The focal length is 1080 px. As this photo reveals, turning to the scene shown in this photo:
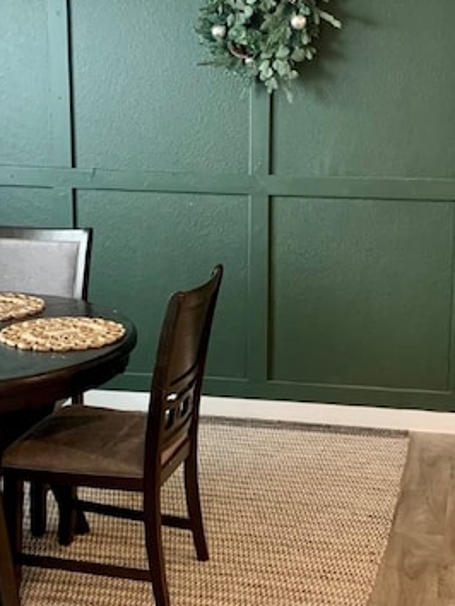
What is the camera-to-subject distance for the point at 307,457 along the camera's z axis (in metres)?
3.98

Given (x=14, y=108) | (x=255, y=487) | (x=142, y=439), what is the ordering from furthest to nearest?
1. (x=14, y=108)
2. (x=255, y=487)
3. (x=142, y=439)

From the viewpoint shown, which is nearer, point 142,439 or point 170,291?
point 142,439

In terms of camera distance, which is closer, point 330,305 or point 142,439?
point 142,439

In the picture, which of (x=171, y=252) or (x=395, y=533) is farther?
(x=171, y=252)

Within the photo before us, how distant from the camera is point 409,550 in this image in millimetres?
3280

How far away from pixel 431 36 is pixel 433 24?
0.04m

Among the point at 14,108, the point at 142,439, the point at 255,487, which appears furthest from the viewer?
the point at 14,108

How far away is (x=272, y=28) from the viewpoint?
391 centimetres

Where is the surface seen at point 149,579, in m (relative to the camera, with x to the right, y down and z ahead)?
(-0.20, 0.70, 2.81)

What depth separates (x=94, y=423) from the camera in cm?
300

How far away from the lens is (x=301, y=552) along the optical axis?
3246 mm

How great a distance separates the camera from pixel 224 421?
14.3 feet

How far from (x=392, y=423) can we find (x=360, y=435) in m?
0.17

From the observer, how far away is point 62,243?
3.58m

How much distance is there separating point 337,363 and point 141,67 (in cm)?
140

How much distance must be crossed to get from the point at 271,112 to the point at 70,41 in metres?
0.86

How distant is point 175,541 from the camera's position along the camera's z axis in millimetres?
3310

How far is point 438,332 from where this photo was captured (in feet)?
13.8

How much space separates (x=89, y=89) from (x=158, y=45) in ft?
1.10

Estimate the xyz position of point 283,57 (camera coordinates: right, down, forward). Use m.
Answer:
(0.20, -0.90, 3.92)

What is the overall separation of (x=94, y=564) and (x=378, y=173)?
1.97 metres

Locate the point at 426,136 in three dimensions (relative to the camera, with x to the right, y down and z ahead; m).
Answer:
(0.75, -0.63, 4.06)
